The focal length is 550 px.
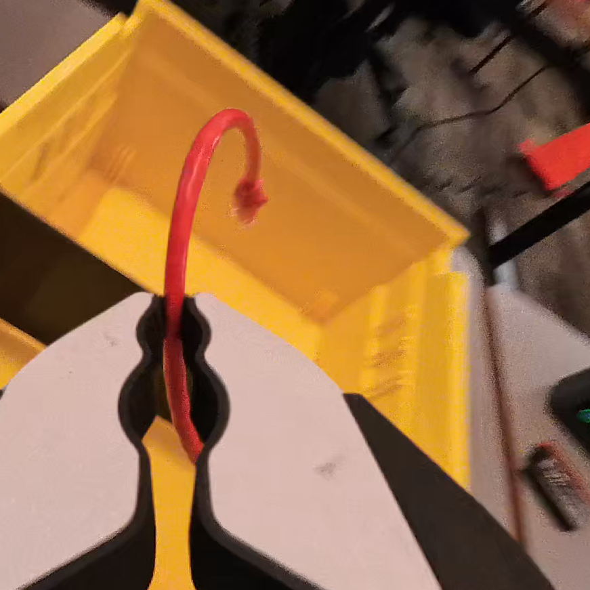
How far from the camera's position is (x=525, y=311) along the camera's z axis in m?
0.597

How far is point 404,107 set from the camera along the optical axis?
9.103ft

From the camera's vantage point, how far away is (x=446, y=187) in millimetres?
2565

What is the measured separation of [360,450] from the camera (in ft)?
0.283

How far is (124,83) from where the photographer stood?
0.293 m

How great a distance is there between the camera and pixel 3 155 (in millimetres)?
179
